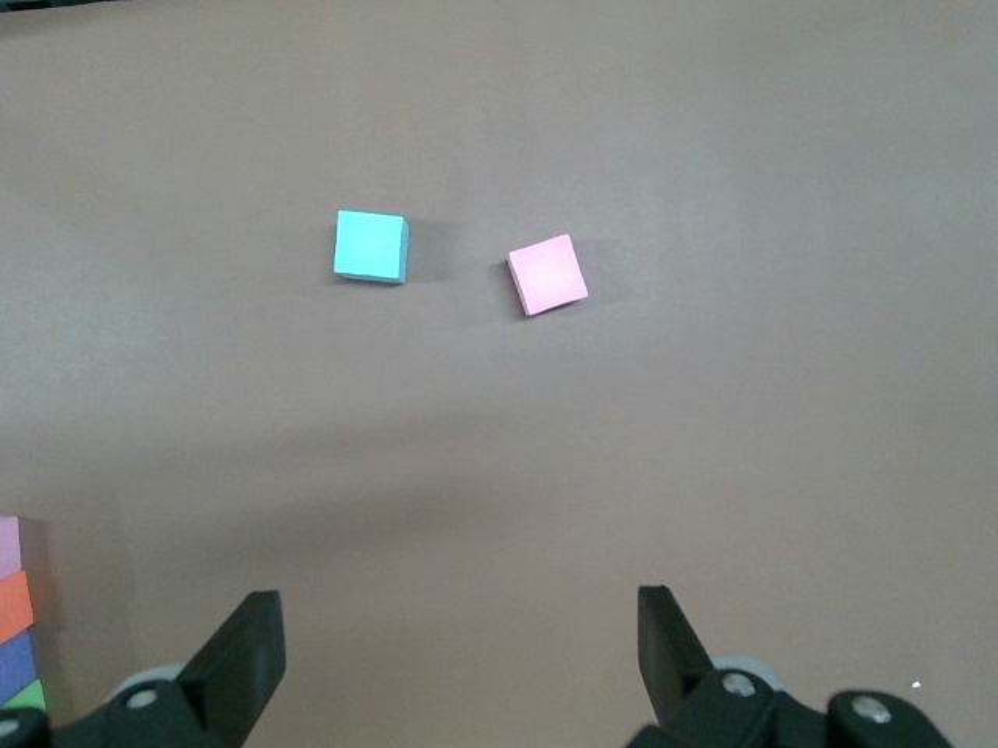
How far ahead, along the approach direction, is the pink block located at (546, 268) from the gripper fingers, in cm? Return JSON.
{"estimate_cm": 42.3}
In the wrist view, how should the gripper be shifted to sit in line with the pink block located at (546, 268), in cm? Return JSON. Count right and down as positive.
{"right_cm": 5.6, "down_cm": -11.3}
